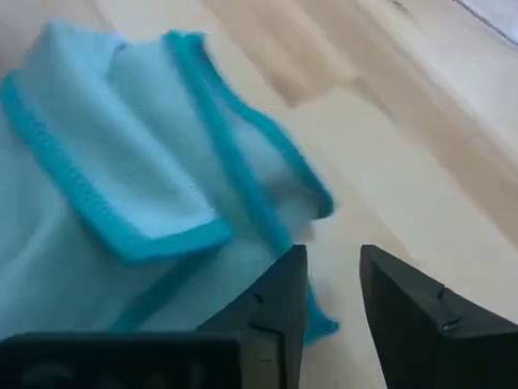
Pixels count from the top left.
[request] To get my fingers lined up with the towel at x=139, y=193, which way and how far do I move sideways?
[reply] 5.7 cm to the left to line up with the towel at x=139, y=193.
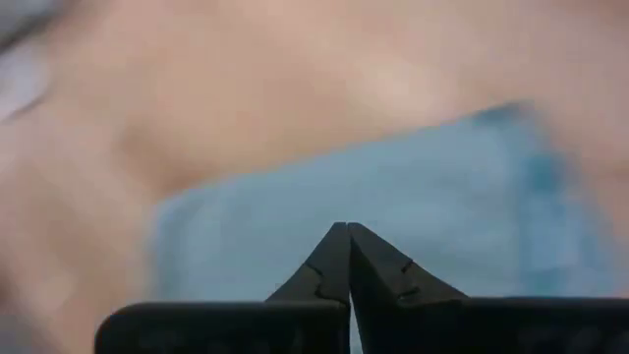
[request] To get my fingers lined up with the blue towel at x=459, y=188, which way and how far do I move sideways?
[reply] 6.3 cm to the right to line up with the blue towel at x=459, y=188.
